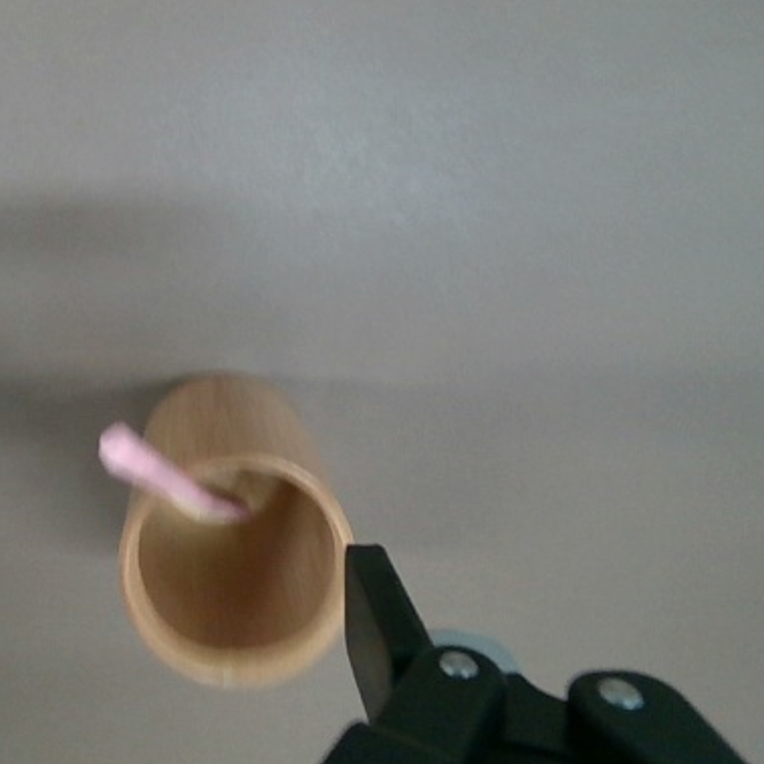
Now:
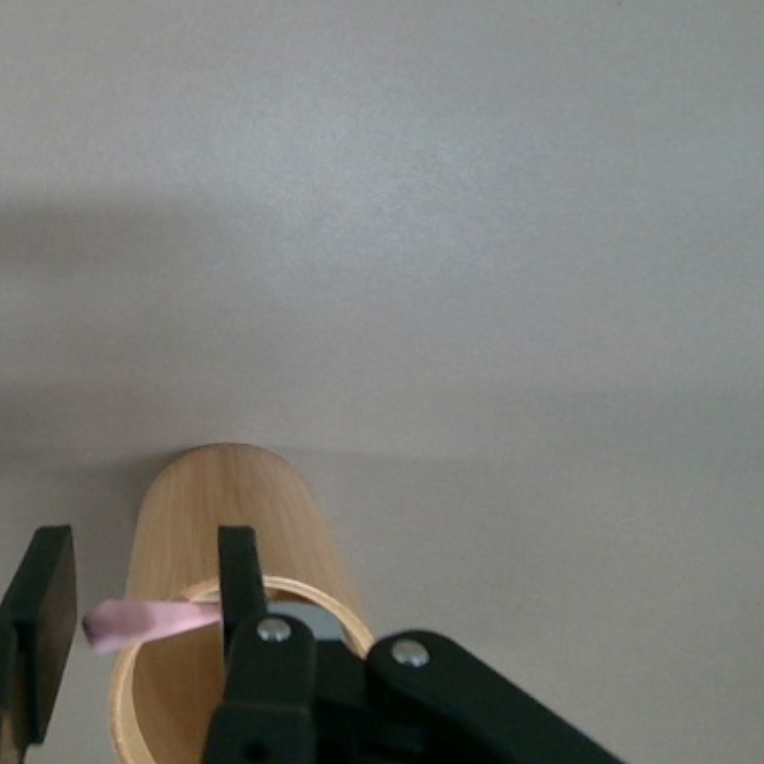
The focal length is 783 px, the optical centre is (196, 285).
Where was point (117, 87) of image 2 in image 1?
[119, 56]
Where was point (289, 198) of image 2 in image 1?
[273, 155]
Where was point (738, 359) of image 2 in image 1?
[679, 298]
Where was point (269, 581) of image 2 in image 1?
[250, 468]
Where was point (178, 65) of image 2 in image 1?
[173, 36]
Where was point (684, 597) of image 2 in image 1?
[631, 513]
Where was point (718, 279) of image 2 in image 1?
[661, 225]
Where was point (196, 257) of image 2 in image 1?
[191, 208]
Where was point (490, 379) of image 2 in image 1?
[456, 317]
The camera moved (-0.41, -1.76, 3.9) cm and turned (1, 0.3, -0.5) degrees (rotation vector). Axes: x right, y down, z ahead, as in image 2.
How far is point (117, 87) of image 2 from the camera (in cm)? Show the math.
Match in image 1: (119, 56)
Lens distortion: small
Corrected for the turn = (119, 56) rotated by (-1, -0.3, 0.5) degrees = (117, 70)
Shift in y = 70 - 87 = -17 px
Pixels from centre = 70 - 285 = -215 px
Depth = (focal length × move down - pixels from centre × move ahead) / shift = (783 × (-1.76) - (-215) × 3.9) / (-17) = (-1378.08 - (-838.5)) / (-17) = -539.58 / (-17) = 31.7 cm
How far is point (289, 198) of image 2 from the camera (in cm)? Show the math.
Match in image 1: (273, 155)
Lens distortion: small
Corrected for the turn = (273, 155) rotated by (-1, -0.3, 0.5) degrees = (270, 170)
Shift in y = 170 - 198 = -28 px
Pixels from centre = 170 - 285 = -115 px
Depth = (focal length × move down - pixels from centre × move ahead) / shift = (783 × (-1.76) - (-115) × 3.9) / (-28) = (-1378.08 - (-448.5)) / (-28) = -929.58 / (-28) = 33.2 cm
